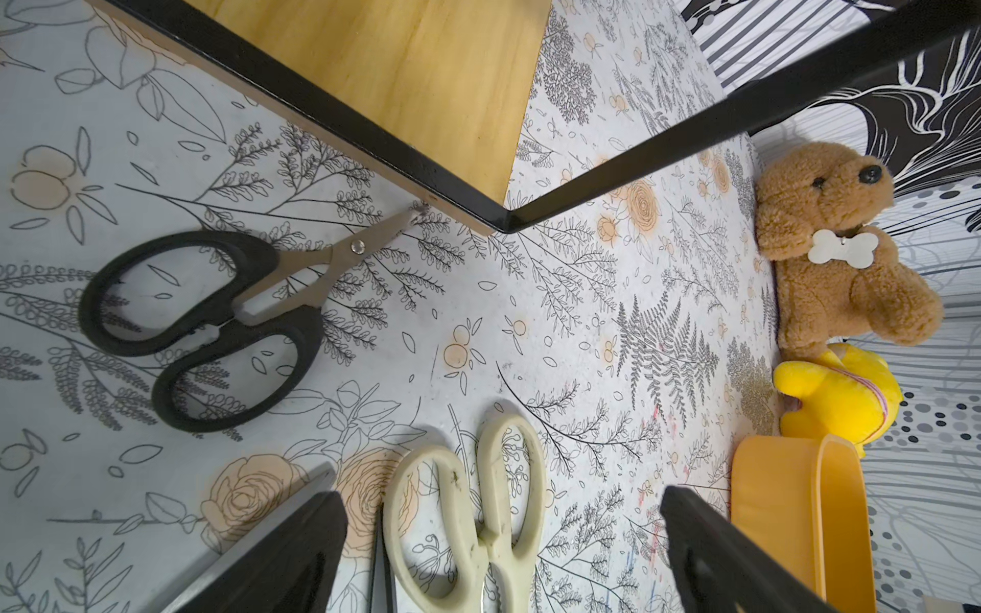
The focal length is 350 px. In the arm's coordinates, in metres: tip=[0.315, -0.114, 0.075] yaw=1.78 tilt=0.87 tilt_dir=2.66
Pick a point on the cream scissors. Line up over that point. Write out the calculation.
Cream scissors: pixel (485, 550)
Going straight down, the gripper lands at: (411, 459)
Offset right in the image ≈ 0.038 m
Offset up in the image ≈ -0.043 m
Image right, in the arm's axes = (cos(yaw), sin(yaw)) = (cos(1.78), sin(1.78)) = (-0.208, 0.978)
Image up, in the arm's axes = (-sin(yaw), cos(yaw)) = (-0.978, -0.208)
Move = offset right × image right + offset up × image up = 0.038 × (-0.208, 0.978) + (-0.043) × (-0.978, -0.208) = (0.034, 0.046) m
Goal = tip + move = (0.315, -0.114) + (0.034, 0.046) = (0.349, -0.068) m
Distance to move = √(0.034² + 0.046²) = 0.057 m
Lined up to begin with (within 0.02 m)? 0.057 ≥ 0.02, so no
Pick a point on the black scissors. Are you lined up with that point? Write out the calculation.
Black scissors: pixel (263, 266)
Going straight down, the gripper lands at: (411, 459)
Offset right in the image ≈ -0.055 m
Offset up in the image ≈ 0.067 m
Image right, in the arm's axes = (cos(yaw), sin(yaw)) = (cos(1.78), sin(1.78)) = (-0.208, 0.978)
Image up, in the arm's axes = (-sin(yaw), cos(yaw)) = (-0.978, -0.208)
Move = offset right × image right + offset up × image up = -0.055 × (-0.208, 0.978) + 0.067 × (-0.978, -0.208) = (-0.054, -0.068) m
Goal = tip + move = (0.315, -0.114) + (-0.054, -0.068) = (0.261, -0.182) m
Distance to move = √((-0.054)² + (-0.068)²) = 0.087 m
Lined up (within 0.02 m)? 0.087 ≥ 0.02, so no
